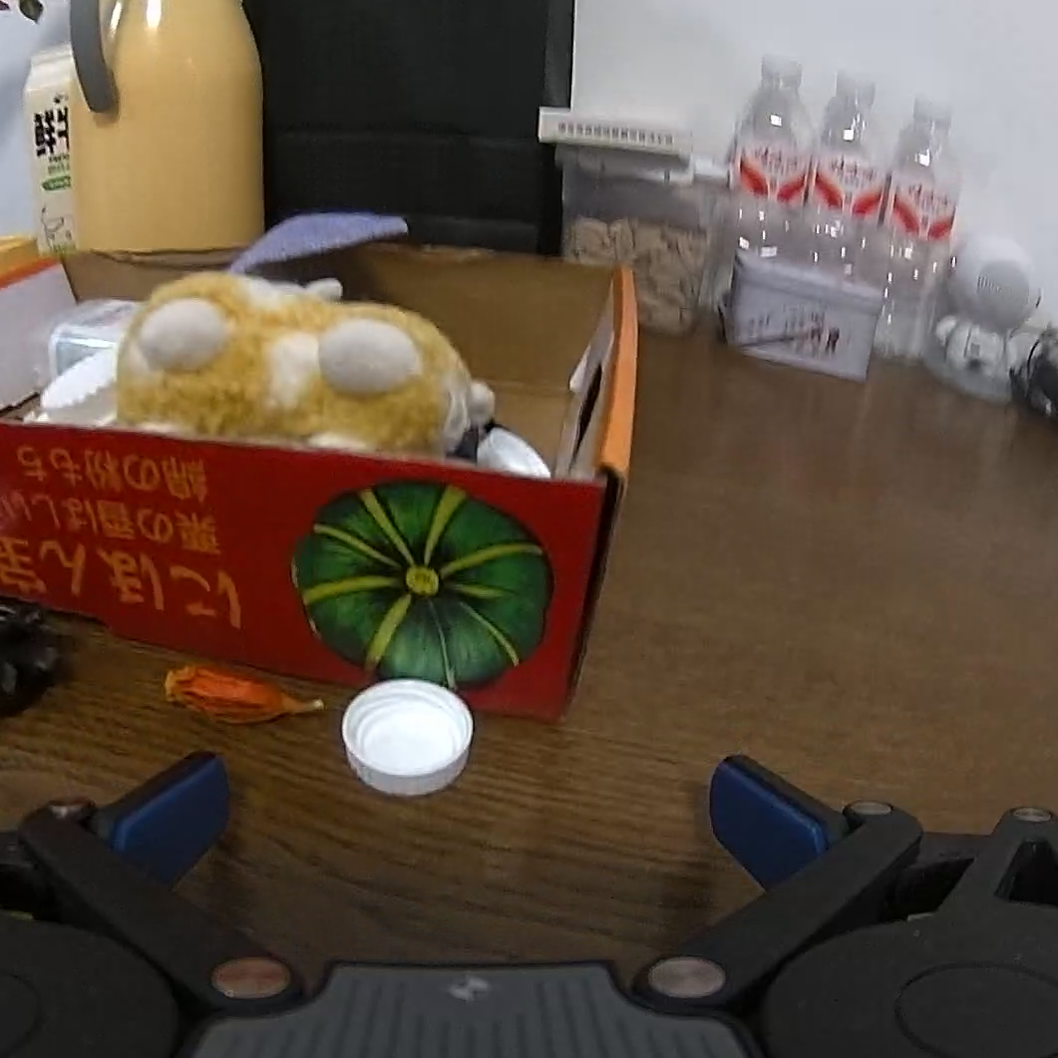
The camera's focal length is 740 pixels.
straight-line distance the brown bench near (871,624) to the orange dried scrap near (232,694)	8.0 in
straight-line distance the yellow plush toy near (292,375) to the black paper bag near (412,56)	16.1 in
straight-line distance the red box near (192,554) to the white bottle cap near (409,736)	2.7 in
